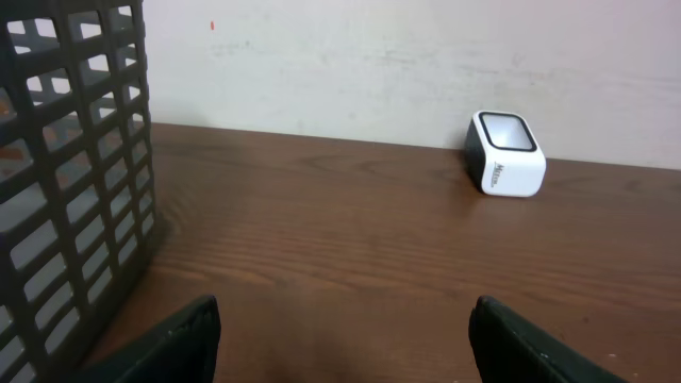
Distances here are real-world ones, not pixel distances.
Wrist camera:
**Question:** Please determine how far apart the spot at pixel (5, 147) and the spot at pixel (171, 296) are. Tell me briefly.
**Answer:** Around 179 mm.

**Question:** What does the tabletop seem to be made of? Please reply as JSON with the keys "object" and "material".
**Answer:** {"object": "tabletop", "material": "wood or wood-look laminate"}

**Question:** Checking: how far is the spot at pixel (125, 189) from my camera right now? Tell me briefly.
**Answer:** 244 mm.

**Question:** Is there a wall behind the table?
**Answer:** Yes, there is.

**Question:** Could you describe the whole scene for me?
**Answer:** A brown wood-grain table stands against a pale, slightly marked wall. A dark lattice-sided container is at the left, and a small white and black block-like object sits near the wall on the right. Two dark gripper fingers reach in from the bottom edge.

